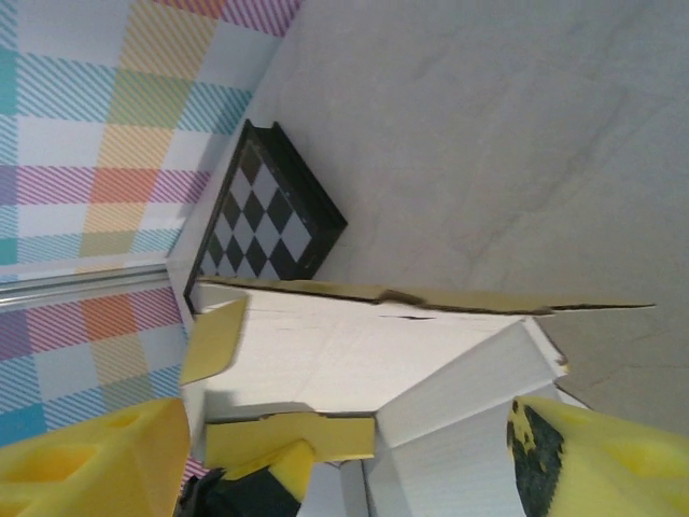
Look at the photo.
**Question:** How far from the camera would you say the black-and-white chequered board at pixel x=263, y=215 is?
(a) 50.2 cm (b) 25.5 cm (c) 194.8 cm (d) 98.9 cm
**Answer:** a

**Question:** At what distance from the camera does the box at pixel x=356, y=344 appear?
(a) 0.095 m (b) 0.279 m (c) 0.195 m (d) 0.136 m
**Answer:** c

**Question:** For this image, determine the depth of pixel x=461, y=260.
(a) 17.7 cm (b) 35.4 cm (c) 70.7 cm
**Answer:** b

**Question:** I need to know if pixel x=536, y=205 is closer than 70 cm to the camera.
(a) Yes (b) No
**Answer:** a

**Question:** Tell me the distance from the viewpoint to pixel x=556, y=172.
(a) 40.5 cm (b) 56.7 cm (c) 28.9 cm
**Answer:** c

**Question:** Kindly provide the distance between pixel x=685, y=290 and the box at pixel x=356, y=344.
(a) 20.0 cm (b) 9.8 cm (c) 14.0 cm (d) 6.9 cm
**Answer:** a

